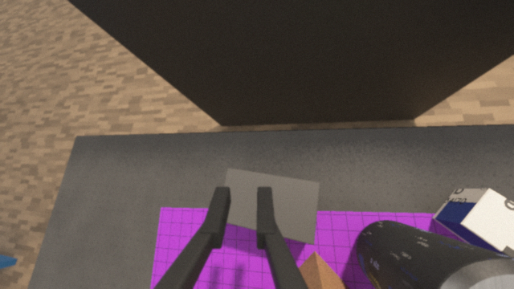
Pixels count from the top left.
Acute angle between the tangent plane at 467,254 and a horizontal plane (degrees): 90
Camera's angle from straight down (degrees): 20
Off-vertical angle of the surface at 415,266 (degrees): 0
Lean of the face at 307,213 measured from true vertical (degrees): 90
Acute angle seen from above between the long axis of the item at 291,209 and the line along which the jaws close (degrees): 10
